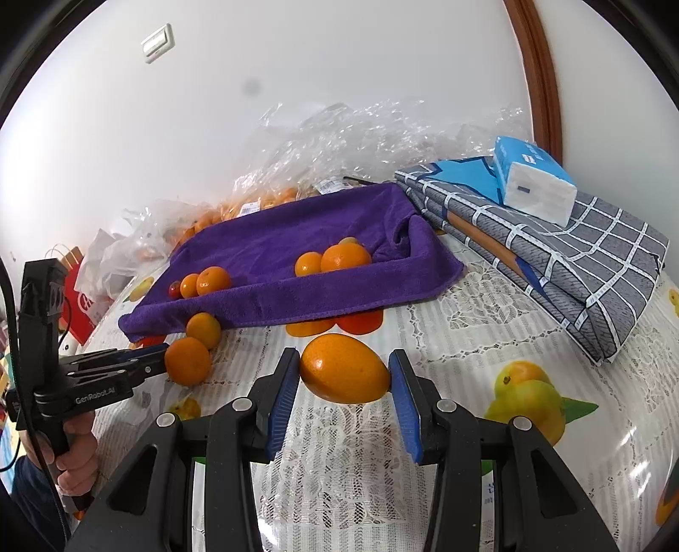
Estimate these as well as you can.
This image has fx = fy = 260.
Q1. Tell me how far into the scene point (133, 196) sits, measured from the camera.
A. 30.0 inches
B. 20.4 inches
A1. B. 20.4 inches

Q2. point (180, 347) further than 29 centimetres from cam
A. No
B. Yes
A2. A. No

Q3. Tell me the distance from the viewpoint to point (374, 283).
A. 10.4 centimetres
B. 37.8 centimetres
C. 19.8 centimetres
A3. C. 19.8 centimetres

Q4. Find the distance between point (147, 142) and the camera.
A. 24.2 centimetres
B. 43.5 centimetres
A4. B. 43.5 centimetres

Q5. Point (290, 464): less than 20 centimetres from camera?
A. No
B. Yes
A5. B. Yes

